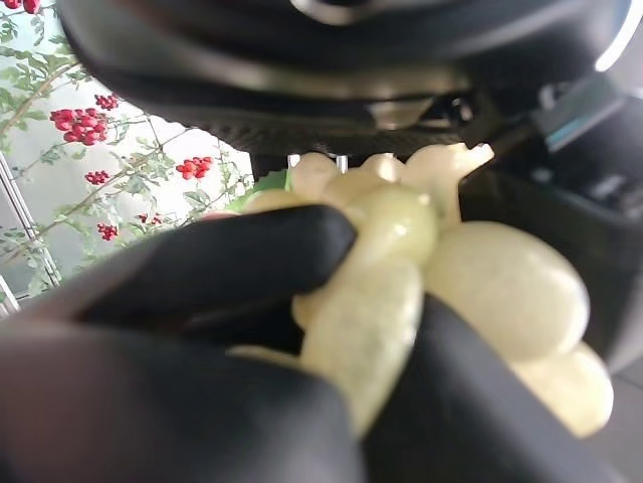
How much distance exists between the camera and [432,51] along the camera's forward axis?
0.151ft

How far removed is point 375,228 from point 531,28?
3.9cm

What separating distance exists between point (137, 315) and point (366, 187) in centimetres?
5.7

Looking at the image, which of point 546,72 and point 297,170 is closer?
point 546,72

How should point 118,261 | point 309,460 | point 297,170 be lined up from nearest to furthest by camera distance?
1. point 309,460
2. point 118,261
3. point 297,170

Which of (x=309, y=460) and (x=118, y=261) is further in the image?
(x=118, y=261)

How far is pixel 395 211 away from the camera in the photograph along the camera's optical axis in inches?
2.62

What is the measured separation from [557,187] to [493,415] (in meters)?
0.040

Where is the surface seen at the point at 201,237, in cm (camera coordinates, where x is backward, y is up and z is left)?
(-6.4, 0.3, 2.8)

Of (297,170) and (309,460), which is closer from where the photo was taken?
(309,460)

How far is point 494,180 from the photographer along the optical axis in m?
0.060

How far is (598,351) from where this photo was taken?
63mm

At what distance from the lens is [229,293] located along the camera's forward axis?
0.197ft

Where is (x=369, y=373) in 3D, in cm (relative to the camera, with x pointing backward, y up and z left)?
(-5.3, -2.1, -0.6)

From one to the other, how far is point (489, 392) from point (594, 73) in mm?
55

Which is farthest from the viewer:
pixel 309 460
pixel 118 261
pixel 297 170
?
pixel 297 170

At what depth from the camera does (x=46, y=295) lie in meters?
0.064

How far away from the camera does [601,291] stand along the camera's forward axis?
5.8 centimetres

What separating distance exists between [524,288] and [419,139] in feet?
0.123

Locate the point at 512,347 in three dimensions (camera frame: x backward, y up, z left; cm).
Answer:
(-5.5, -1.7, -3.2)

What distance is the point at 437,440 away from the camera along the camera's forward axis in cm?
4.2

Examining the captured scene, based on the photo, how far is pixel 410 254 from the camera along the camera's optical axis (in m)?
0.063

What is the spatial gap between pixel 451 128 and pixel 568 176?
22 mm
